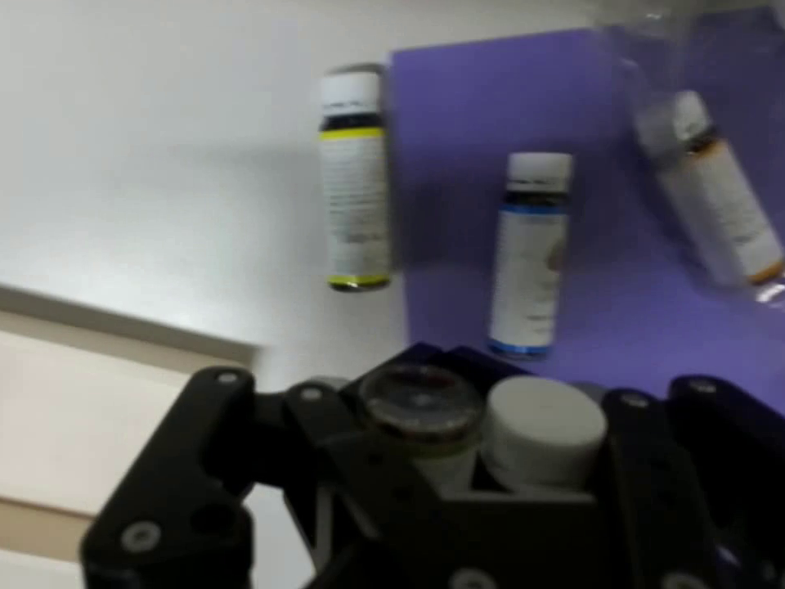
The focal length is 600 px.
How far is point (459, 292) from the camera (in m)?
0.249
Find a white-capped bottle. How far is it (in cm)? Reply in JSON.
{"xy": [532, 218], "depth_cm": 22.0}
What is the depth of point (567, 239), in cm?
24.5
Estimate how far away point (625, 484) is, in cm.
9.0
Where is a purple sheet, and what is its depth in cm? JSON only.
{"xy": [500, 96], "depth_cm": 23.3}
